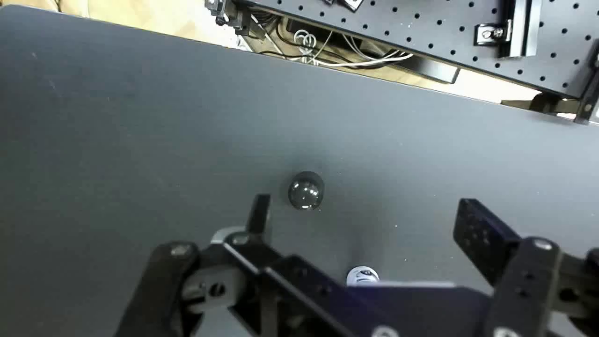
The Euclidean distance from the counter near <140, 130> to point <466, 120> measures 0.494 metres.
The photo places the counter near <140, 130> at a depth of 0.548 metres.
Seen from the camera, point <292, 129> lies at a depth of 0.520 metres.
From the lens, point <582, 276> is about 0.110 metres away.
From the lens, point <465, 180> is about 0.509 metres away.
